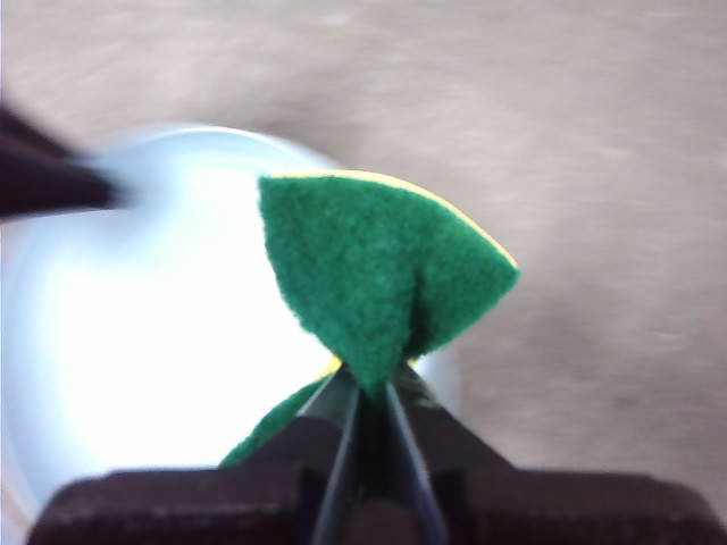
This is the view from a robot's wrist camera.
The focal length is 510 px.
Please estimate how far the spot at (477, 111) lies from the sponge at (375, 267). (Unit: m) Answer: 0.28 m
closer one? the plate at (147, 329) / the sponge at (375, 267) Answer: the sponge
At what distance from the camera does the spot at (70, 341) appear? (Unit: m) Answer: 0.27 m
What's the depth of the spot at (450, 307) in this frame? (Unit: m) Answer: 0.12 m
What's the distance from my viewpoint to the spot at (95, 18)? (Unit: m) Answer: 0.47 m
